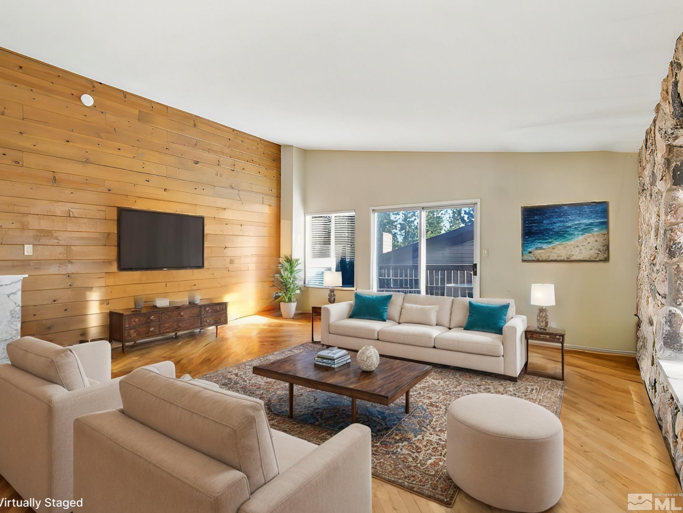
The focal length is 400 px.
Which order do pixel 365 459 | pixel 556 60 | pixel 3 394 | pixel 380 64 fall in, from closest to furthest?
1. pixel 365 459
2. pixel 3 394
3. pixel 556 60
4. pixel 380 64

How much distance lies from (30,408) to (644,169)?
18.1 feet

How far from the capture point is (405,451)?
100 inches

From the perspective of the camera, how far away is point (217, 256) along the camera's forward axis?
21.1 ft

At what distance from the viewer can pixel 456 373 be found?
412 centimetres

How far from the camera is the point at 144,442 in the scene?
132 cm

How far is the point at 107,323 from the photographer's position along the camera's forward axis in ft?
16.5

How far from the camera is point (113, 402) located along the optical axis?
1952 millimetres

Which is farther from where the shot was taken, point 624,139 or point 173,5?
point 624,139

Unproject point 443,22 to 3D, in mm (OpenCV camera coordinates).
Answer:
(660, -1518, 2567)

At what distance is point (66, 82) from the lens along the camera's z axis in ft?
14.9

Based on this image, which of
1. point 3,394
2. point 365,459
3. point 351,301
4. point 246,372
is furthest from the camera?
point 351,301

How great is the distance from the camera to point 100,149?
4886mm

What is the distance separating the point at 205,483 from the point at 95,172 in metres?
4.86

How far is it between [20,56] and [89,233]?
6.44ft

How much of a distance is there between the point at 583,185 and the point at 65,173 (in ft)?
20.8

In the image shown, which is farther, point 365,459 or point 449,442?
point 449,442

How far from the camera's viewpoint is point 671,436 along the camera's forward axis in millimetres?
2463

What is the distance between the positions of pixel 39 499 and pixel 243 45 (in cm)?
339

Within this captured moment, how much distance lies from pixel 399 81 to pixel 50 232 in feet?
13.4

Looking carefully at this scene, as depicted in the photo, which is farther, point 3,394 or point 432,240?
point 432,240

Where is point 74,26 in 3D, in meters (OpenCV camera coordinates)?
(-2.26, -1.95, 3.34)

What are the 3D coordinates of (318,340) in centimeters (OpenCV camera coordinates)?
(-33, 117, 552)
